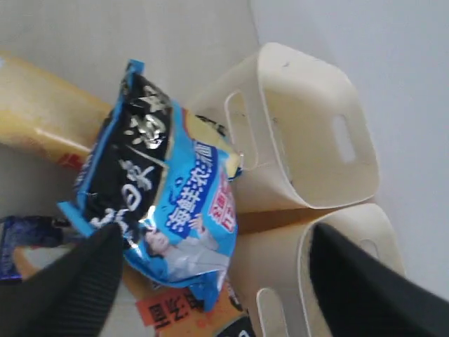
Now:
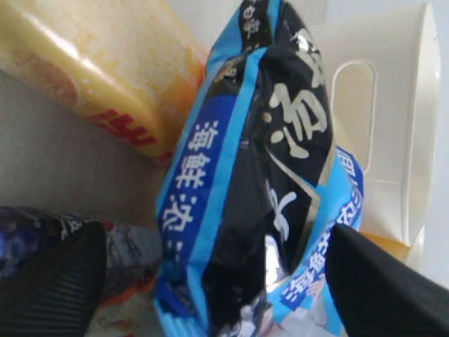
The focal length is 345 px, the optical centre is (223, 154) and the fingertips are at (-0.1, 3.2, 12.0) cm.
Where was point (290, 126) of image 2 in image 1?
[144, 134]
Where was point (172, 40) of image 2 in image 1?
[88, 109]
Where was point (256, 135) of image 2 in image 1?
[118, 140]
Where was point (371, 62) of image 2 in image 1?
[240, 90]
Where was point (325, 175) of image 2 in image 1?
[170, 154]
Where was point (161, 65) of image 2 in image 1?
[84, 124]
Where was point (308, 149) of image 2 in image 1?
[157, 143]
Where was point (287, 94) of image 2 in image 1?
[139, 119]
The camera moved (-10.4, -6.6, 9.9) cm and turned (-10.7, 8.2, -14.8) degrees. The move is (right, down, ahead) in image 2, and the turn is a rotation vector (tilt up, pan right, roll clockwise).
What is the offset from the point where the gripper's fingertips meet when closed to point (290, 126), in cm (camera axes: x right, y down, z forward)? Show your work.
Same point in image 1: (144, 134)
Lens distortion: small
Corrected for the turn = (144, 134) rotated by (10.7, -8.2, 14.8) degrees = (104, 38)
Parallax in x = 104 - 290 = -186 px
Pixels from centre = 104 - 223 = -119 px
Depth = (focal length × move right - pixels from centre × move ahead) / parallax = (345 × (-10.4) - (-119) × 9.9) / (-186) = (-3588 - (-1178.1)) / (-186) = -2409.9 / (-186) = 13.0 cm
Right of the camera = (x - centre x) × depth / focal length = (290 - 223) × 13.0 / 345 = 2.5 cm
Down from the camera = (y - centre y) × depth / focal length = (126 - 154) × 13.0 / 345 = -1.1 cm
Offset = (right, down, depth) - fingertips = (2.5, -1.1, 13.0) - (-0.1, 3.2, 12.0) = (2.6, -4.3, 1.0) cm
Would closing now pinch that exact spot? no
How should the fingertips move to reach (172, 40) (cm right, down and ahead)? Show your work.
Same point in image 1: (88, 109)
Lens distortion: small
Corrected for the turn = (88, 109) rotated by (10.7, -8.2, 14.8) degrees = (46, -9)
Parallax in x = 46 - 172 = -126 px
Pixels from centre = 46 - 223 = -177 px
Depth = (focal length × move right - pixels from centre × move ahead) / parallax = (345 × (-10.4) - (-177) × 9.9) / (-126) = (-3588 - (-1752.3)) / (-126) = -1835.7 / (-126) = 14.6 cm
Right of the camera = (x - centre x) × depth / focal length = (172 - 223) × 14.6 / 345 = -2.2 cm
Down from the camera = (y - centre y) × depth / focal length = (40 - 154) × 14.6 / 345 = -4.8 cm
Offset = (right, down, depth) - fingertips = (-2.2, -4.8, 14.6) - (-0.1, 3.2, 12.0) = (-2.1, -8.0, 2.6) cm
Would closing now pinch that exact spot? no
